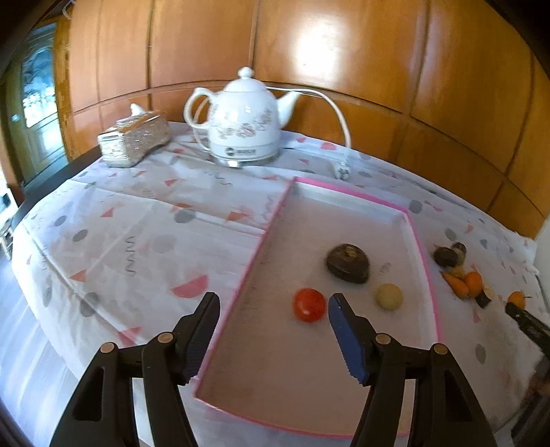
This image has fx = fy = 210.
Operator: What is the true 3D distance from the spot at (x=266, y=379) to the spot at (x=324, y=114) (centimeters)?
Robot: 50.9 cm
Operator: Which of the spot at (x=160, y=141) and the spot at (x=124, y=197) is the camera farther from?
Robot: the spot at (x=160, y=141)
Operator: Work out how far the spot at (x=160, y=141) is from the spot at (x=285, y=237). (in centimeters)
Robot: 43.9 cm
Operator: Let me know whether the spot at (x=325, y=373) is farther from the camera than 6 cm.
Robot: yes
